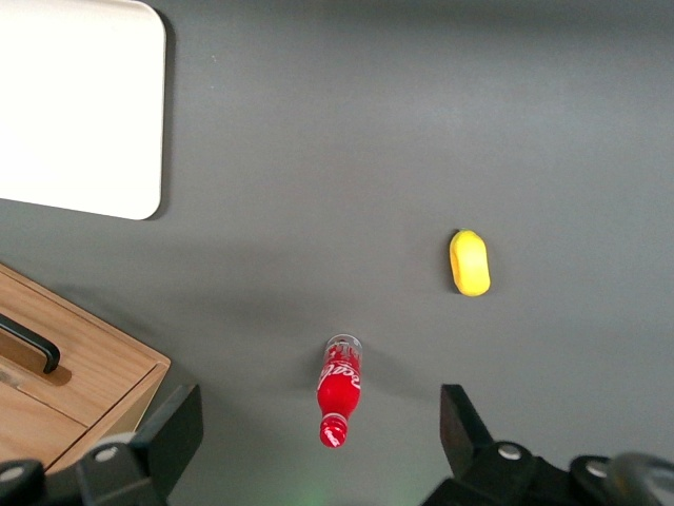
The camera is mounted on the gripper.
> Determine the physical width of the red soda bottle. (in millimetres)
50 millimeters
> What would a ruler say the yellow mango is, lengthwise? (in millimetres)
86 millimeters
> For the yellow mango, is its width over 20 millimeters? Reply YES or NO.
YES
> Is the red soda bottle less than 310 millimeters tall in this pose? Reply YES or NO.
YES
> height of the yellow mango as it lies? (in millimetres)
50 millimeters
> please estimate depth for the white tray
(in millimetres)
509 millimeters
